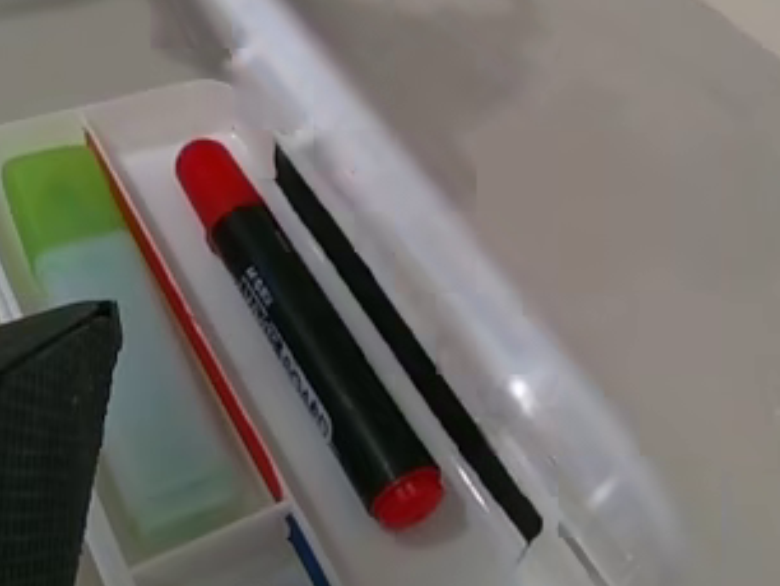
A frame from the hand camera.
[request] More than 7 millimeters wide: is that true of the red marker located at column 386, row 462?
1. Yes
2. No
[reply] 1.
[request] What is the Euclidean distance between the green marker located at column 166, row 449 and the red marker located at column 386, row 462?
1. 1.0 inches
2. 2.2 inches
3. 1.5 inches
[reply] 2.
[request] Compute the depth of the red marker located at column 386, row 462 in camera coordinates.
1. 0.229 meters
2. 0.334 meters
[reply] 1.
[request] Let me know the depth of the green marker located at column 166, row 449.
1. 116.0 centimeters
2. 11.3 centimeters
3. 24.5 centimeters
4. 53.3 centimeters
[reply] 3.
